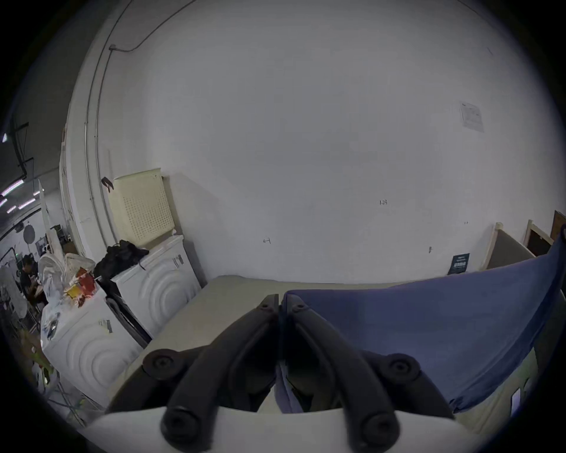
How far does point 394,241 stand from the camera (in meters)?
0.764

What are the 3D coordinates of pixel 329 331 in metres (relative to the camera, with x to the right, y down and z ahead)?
(0.022, 0.050, 0.068)

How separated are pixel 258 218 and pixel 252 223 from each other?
53mm

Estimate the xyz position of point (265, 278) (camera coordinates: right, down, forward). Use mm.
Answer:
(-118, 340, 1070)

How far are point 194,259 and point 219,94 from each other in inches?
47.28

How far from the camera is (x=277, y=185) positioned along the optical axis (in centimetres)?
83.5

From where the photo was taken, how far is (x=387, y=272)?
2.727 ft

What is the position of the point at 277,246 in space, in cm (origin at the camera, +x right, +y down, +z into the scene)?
(-3.3, 11.1, 96.0)

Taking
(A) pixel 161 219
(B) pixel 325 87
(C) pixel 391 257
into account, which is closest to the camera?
(B) pixel 325 87

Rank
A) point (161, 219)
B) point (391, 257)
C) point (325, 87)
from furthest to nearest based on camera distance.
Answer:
1. point (161, 219)
2. point (391, 257)
3. point (325, 87)

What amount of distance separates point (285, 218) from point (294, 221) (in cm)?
4.9

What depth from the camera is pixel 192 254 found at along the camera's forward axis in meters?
1.206

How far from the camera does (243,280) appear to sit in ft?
3.453

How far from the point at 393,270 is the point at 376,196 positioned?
0.451m

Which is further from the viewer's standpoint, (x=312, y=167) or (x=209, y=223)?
(x=209, y=223)

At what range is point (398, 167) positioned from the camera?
63.9cm

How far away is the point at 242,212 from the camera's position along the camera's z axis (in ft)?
3.097

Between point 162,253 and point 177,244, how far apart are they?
14.4 centimetres

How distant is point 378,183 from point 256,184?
614 mm

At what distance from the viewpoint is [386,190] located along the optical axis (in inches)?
27.32

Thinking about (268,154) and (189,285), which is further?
(189,285)

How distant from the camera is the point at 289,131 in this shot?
718mm

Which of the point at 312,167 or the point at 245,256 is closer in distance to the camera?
the point at 312,167
